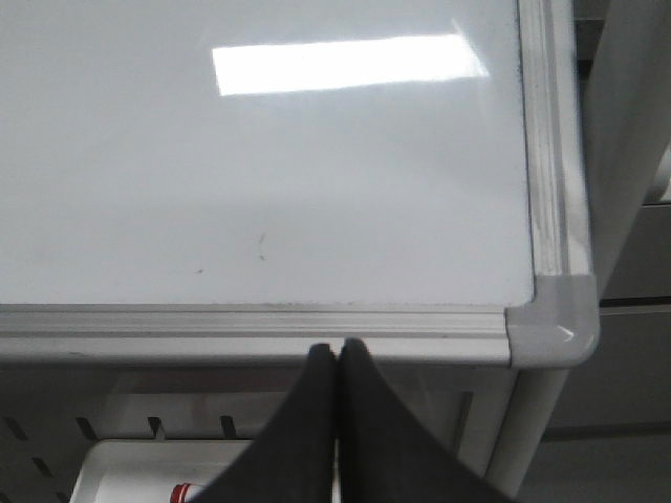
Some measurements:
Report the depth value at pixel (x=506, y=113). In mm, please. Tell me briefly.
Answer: About 197 millimeters.
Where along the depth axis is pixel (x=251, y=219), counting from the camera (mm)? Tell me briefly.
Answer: About 191 millimeters from the camera.
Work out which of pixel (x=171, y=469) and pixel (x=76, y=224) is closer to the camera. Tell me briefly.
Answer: Pixel (x=76, y=224) is nearer the lens.
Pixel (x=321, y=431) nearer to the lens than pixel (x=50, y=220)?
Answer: Yes.
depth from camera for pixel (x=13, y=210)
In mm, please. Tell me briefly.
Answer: 193 millimeters.
